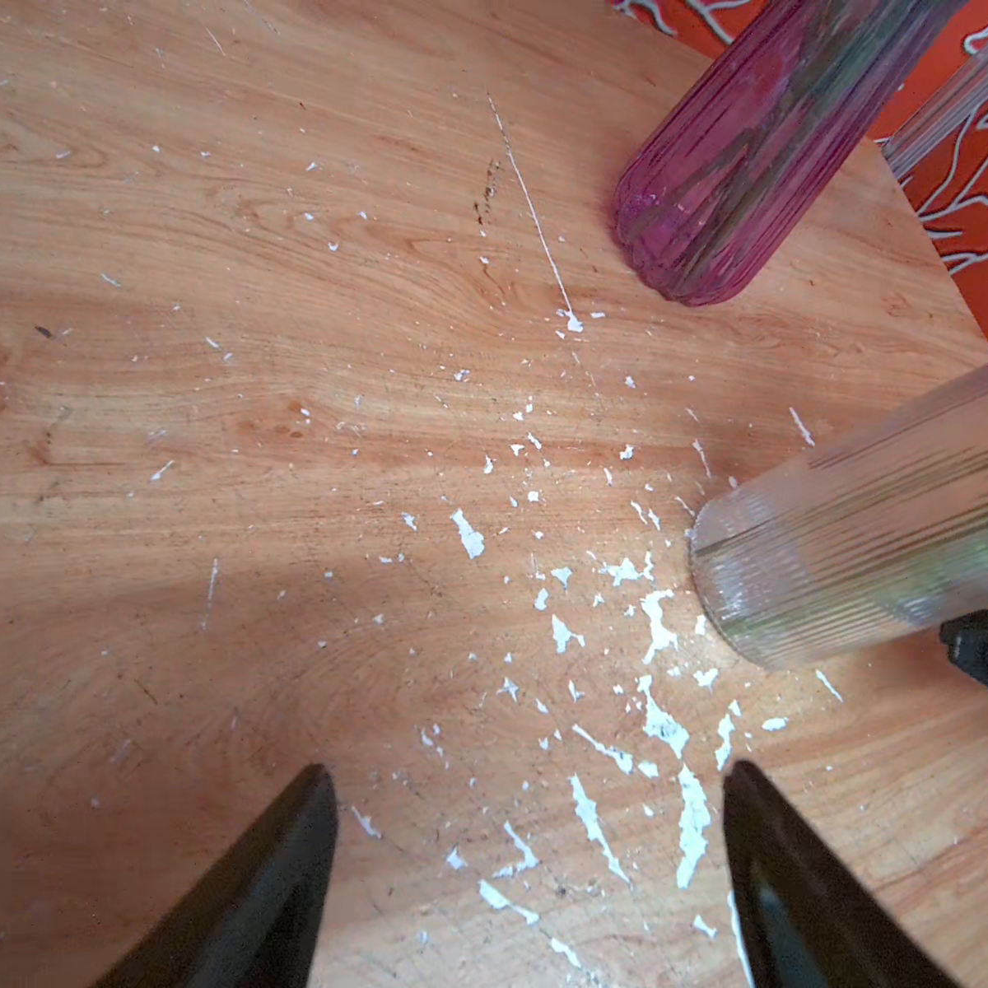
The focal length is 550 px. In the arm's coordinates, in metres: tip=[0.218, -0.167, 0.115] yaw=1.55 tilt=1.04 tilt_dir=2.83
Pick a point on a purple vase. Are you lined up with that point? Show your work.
Purple vase: at (718, 187)
Going straight down, the gripper lands at: (375, 801)
Gap right in the image ~ 0.135 m
Gap up in the image ~ 0.272 m
Image right, in the arm's axes = (cos(yaw), sin(yaw)) = (cos(1.55), sin(1.55)) = (0.021, 1.000)
Image up, in the arm's axes = (-sin(yaw), cos(yaw)) = (-1.000, 0.021)
Move = gap right * image right + gap up * image up = 0.135 * (0.021, 1.000) + 0.272 * (-1.000, 0.021) = (-0.269, 0.141) m
Target = tip + move = (0.218, -0.167) + (-0.269, 0.141) = (-0.051, -0.026) m
Length of the move = sqrt((-0.269)**2 + 0.141**2) = 0.304 m
Lined up (within 0.02 m)? 0.304 >= 0.02, so no
